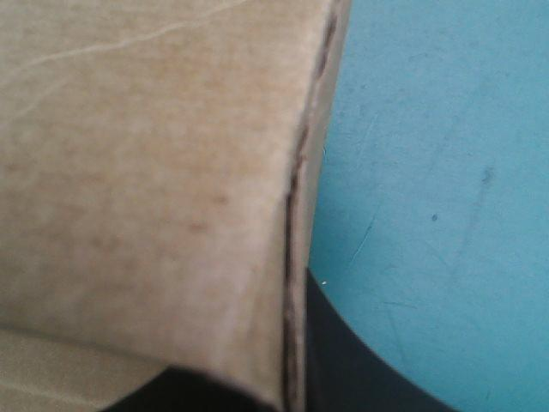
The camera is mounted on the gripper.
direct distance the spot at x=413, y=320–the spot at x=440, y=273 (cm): 3.1
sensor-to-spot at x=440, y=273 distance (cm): 24.5
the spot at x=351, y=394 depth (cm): 6.3
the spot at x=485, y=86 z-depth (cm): 24.3
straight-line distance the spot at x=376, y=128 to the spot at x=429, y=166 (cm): 3.8
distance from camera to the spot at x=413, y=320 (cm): 24.6
